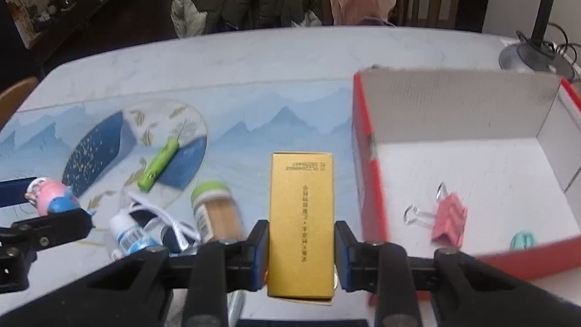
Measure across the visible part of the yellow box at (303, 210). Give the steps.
Real size ~ 6.6 cm
Edges: (300, 301), (306, 152)
Size in the image = sqrt((306 - 300)**2 + (301 - 152)**2) = 149 px
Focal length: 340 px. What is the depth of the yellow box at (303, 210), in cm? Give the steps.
Depth = focal length * real size / size in the image = 340 * 6.6 / 149 = 15.1 cm
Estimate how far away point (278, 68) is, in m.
0.563
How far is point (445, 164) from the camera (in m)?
0.395
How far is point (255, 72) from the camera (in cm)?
56.2
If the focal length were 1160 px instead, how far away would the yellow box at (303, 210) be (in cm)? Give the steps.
Depth = focal length * real size / size in the image = 1160 * 6.6 / 149 = 51.4 cm
